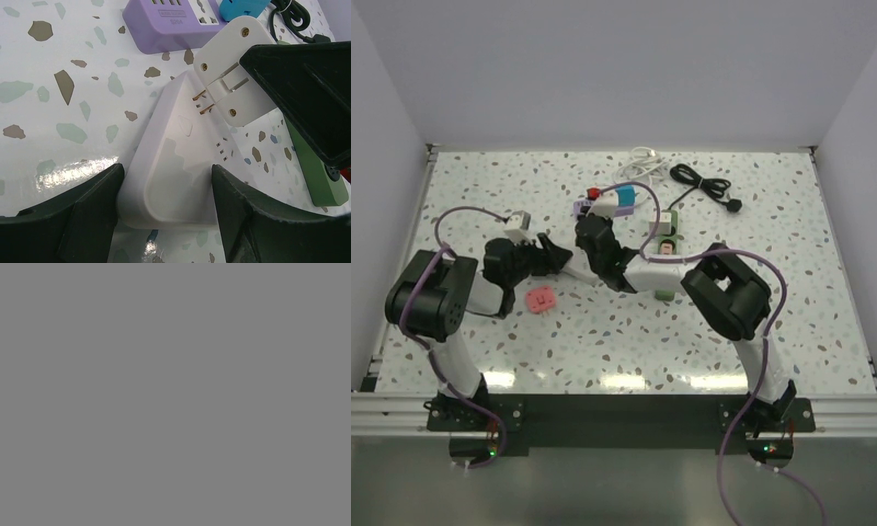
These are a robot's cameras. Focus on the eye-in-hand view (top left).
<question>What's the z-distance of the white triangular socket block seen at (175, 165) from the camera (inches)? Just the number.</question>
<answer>5.2</answer>
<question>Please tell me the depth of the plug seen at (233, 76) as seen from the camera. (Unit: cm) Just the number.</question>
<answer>14.9</answer>
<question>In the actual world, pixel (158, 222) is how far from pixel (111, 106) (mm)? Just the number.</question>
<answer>98</answer>
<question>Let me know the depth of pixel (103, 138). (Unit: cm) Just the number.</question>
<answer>15.7</answer>
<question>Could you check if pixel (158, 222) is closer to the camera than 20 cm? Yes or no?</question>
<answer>yes</answer>
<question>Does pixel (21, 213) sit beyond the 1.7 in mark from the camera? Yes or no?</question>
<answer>yes</answer>
